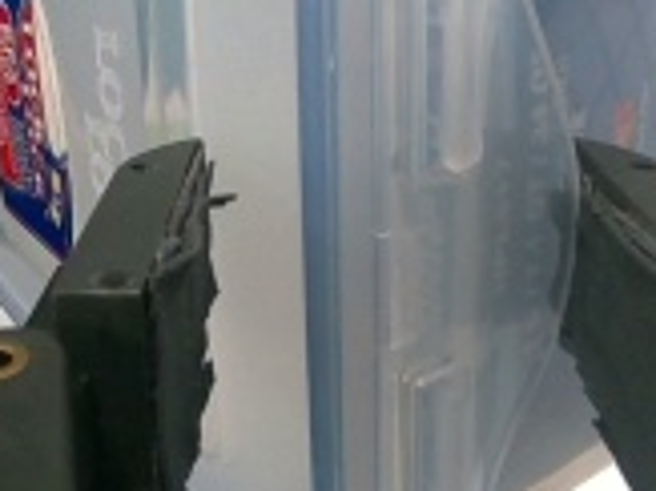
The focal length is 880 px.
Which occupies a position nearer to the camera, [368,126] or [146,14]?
[368,126]

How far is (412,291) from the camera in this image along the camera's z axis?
9.4 centimetres

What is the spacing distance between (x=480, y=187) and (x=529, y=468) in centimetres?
6.1

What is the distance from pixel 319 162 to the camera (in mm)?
85

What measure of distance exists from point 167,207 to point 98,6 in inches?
3.36

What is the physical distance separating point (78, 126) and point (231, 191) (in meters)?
0.08

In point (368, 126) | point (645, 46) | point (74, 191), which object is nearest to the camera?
point (368, 126)

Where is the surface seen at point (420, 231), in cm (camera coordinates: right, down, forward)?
(1.0, -0.2, 9.2)

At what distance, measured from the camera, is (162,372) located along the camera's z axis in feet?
0.24

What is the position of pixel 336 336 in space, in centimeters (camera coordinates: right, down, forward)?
(0.1, 0.9, 9.2)

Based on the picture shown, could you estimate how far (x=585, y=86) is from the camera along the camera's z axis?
11.9 centimetres

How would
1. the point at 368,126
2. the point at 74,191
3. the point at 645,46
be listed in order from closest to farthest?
the point at 368,126, the point at 645,46, the point at 74,191

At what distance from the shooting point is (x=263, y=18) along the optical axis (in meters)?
0.09

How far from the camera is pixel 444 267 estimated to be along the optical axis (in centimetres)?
9.5

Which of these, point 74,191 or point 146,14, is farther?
point 74,191

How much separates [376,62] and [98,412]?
4.0 centimetres

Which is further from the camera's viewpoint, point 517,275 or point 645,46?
point 645,46

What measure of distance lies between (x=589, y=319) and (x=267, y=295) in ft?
0.12

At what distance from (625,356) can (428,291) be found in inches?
0.81

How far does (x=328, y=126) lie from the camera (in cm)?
8.4

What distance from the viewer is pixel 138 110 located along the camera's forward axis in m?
0.15

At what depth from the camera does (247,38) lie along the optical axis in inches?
3.88

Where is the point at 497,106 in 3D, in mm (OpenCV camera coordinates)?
(18, -15, 91)
